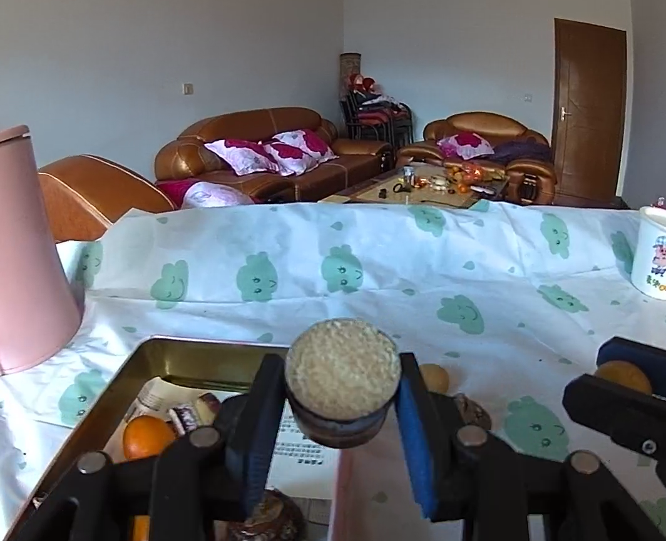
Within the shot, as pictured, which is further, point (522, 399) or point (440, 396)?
point (522, 399)

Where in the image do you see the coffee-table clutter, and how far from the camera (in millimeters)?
[444, 177], 2211 millimeters

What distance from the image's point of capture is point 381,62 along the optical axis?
418.1 centimetres

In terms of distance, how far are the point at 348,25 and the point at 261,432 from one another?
16.920ft

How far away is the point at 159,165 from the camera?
2.439m

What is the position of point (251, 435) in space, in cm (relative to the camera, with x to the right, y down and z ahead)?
(-1.9, 3.8, 8.0)

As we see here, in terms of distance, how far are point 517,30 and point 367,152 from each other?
2.359m

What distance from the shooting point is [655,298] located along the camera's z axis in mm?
354

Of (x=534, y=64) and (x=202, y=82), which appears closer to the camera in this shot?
(x=202, y=82)

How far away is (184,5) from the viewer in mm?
2288

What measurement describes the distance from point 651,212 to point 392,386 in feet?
1.602

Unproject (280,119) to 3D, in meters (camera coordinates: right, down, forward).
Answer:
(-0.476, -1.351, 3.215)

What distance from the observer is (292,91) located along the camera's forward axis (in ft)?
11.935

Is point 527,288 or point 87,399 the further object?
point 527,288

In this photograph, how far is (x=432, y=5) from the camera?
3.611 metres

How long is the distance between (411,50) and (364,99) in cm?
89.1

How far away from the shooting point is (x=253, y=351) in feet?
0.808

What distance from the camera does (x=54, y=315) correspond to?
0.298 meters

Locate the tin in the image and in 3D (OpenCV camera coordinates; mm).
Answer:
(143, 359), at (-135, 64, 245)
